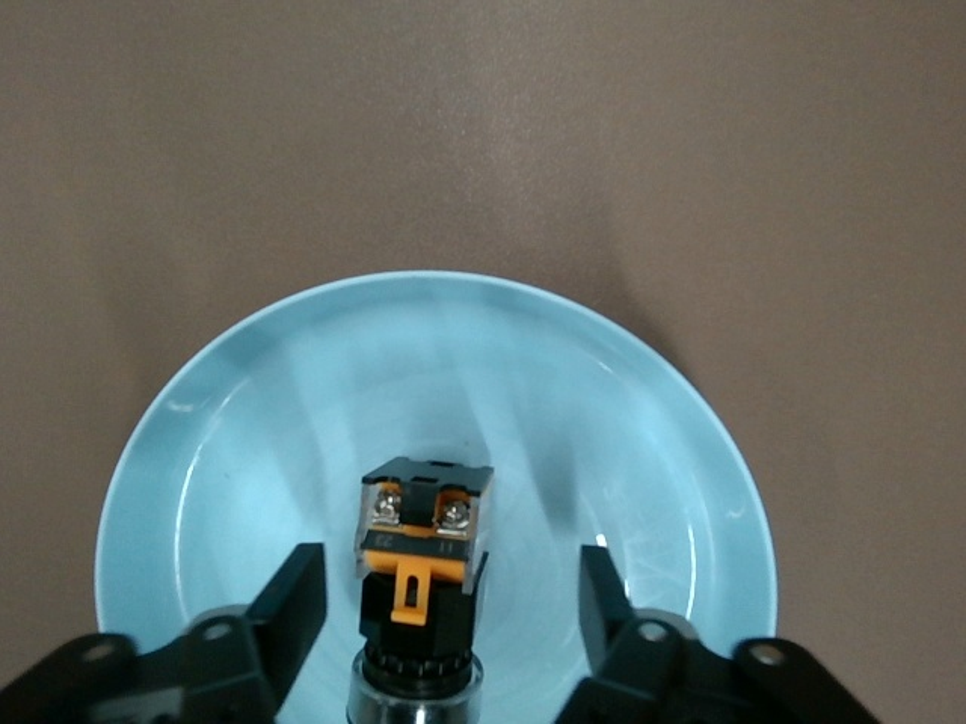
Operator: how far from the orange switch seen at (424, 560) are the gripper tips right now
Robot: Approximately 3 centimeters.
